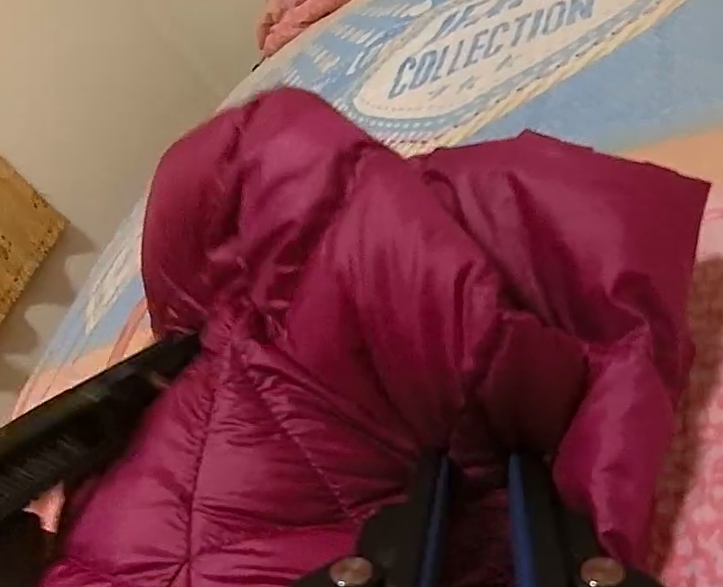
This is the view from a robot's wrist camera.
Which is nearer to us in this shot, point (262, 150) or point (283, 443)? point (283, 443)
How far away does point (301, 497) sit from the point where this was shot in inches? 3.9
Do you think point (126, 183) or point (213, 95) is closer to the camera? point (126, 183)
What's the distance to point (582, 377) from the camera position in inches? 3.6
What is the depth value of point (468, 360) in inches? 3.6
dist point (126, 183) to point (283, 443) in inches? 86.8
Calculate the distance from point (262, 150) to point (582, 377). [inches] 3.7
